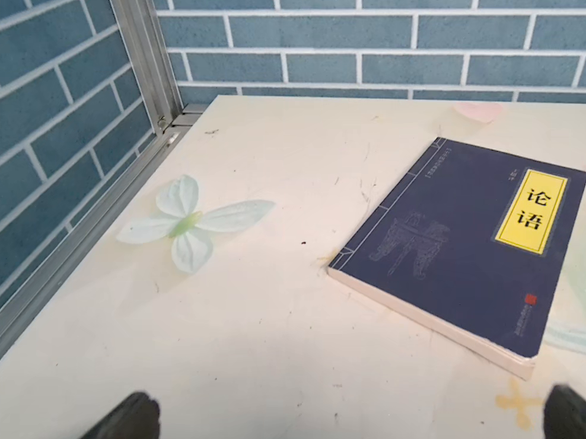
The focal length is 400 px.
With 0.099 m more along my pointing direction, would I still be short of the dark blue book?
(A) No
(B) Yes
B
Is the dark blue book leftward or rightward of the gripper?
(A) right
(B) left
A
